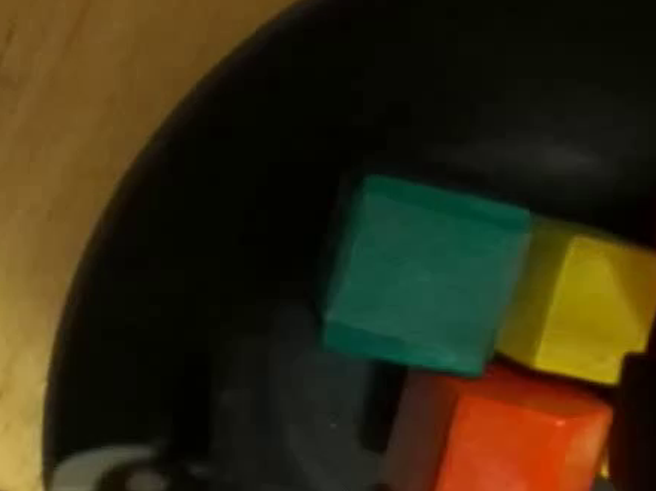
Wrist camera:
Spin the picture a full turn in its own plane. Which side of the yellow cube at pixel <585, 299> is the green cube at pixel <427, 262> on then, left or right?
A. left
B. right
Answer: A
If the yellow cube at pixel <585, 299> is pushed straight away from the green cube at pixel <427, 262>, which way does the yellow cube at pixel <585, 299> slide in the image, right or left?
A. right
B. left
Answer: A
